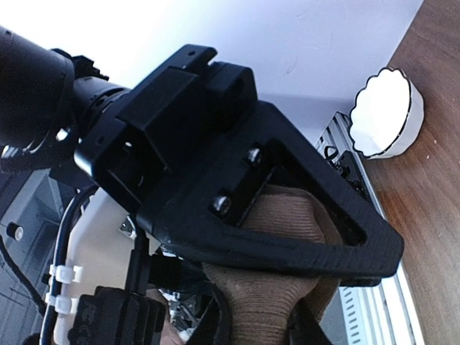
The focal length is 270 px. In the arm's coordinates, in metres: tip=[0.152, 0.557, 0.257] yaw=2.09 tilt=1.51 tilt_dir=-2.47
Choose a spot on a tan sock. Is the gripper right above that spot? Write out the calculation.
Tan sock: at (273, 298)
Going straight down, the gripper lands: right of the picture
Error right in the picture ≈ 0.021 m (measured in the arm's xy plane; from this camera angle, the point appears left of the landing spot)
Error up in the picture ≈ -0.011 m
Picture right, in the arm's axes = (cos(yaw), sin(yaw)) = (cos(2.09), sin(2.09)) = (-0.496, 0.868)
Picture up, in the arm's axes = (-sin(yaw), cos(yaw)) = (-0.868, -0.496)
Move = error right × picture right + error up × picture up = 0.021 × (-0.496, 0.868) + (-0.011) × (-0.868, -0.496) = (-0.001, 0.024) m
Target = tip + move = (0.152, 0.557) + (-0.001, 0.024) = (0.151, 0.581) m
Distance to move = √((-0.001)² + 0.024²) = 0.024 m
Lined up (within 0.02 m)? 0.024 ≥ 0.02, so no
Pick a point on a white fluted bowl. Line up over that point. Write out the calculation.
White fluted bowl: at (388, 114)
Going straight down, the gripper lands: right of the picture
Error right in the picture ≈ 0.029 m (measured in the arm's xy plane; from this camera angle, the point appears left of the landing spot)
Error up in the picture ≈ 0.284 m
Picture right, in the arm's axes = (cos(yaw), sin(yaw)) = (cos(2.09), sin(2.09)) = (-0.496, 0.868)
Picture up, in the arm's axes = (-sin(yaw), cos(yaw)) = (-0.868, -0.496)
Move = error right × picture right + error up × picture up = 0.029 × (-0.496, 0.868) + 0.284 × (-0.868, -0.496) = (-0.261, -0.116) m
Target = tip + move = (0.152, 0.557) + (-0.261, -0.116) = (-0.109, 0.441) m
Distance to move = √((-0.261)² + (-0.116)²) = 0.286 m
Lined up to begin with (within 0.02 m)? 0.286 ≥ 0.02, so no
